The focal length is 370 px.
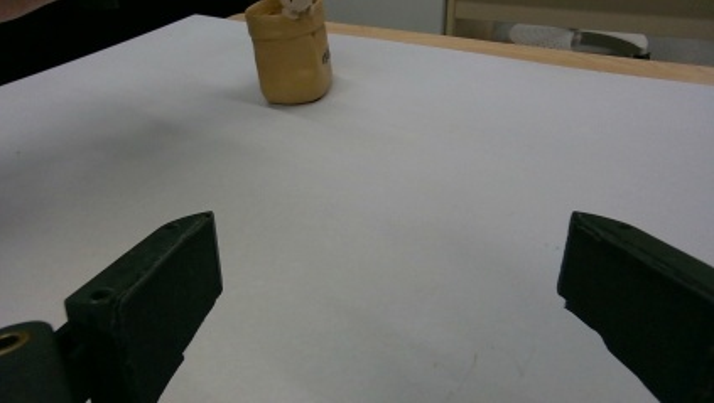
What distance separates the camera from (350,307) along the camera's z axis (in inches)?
7.07

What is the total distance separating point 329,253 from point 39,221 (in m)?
0.21

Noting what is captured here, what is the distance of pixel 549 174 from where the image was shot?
9.38 inches

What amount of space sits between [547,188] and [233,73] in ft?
1.14

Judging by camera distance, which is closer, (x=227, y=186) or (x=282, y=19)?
(x=227, y=186)

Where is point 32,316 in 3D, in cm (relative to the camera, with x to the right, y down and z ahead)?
(-17.0, 6.0, 19.1)

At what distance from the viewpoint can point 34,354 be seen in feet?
0.17

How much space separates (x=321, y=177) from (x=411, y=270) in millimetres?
99

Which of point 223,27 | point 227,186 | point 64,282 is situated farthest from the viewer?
point 223,27

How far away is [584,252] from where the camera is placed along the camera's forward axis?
0.275 ft

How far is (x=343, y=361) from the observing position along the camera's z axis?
0.524 ft

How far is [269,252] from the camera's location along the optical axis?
0.21 metres

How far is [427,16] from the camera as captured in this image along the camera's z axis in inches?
55.00

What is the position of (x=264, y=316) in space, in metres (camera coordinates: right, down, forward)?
(-0.046, 0.056, 0.180)

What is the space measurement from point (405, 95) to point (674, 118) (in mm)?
204

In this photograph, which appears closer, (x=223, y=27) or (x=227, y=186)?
(x=227, y=186)

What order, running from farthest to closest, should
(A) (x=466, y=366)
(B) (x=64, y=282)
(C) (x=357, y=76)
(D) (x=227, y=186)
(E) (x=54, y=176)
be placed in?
(C) (x=357, y=76), (E) (x=54, y=176), (D) (x=227, y=186), (B) (x=64, y=282), (A) (x=466, y=366)

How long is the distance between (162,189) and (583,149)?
29.9cm

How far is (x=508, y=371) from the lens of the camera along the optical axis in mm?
151

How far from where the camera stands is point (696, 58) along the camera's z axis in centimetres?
152.2

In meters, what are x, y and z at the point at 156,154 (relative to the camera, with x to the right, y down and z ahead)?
(-0.165, -0.039, 0.299)

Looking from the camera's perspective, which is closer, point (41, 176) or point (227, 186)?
point (227, 186)

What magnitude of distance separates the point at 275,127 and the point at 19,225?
7.53 inches
